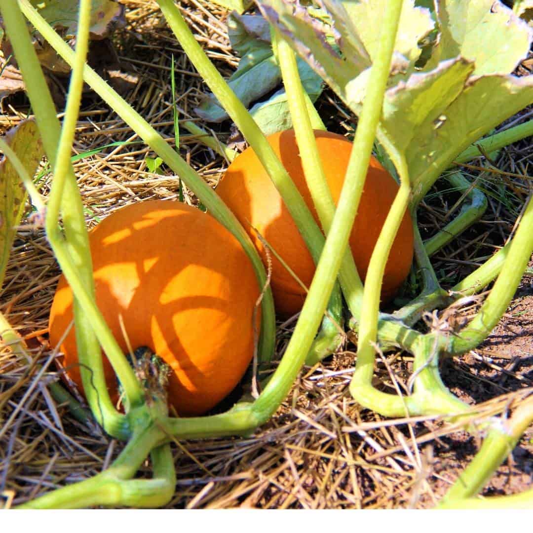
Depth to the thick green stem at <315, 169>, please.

116.4 centimeters

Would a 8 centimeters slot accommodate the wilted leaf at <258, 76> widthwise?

no

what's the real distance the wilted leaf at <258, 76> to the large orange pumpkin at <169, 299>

53.5 centimeters

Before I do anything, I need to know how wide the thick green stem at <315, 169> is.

2.1 centimeters

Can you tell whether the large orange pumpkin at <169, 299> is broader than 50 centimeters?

no

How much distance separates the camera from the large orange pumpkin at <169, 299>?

110.3 centimeters

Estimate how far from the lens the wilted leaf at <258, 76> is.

152.5 centimeters

